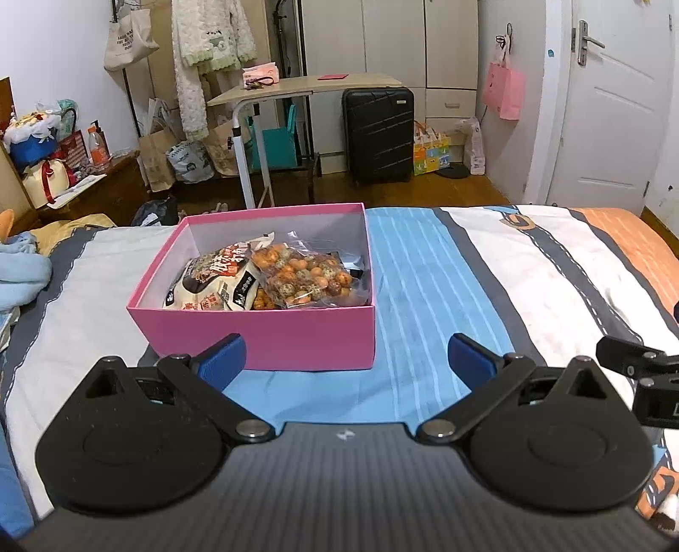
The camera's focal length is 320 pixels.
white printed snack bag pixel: (212, 285)
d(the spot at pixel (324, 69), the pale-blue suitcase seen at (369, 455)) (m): No pale-blue suitcase visible
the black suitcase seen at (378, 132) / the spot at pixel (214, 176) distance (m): 0.889
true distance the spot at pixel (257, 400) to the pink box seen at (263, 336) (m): 0.083
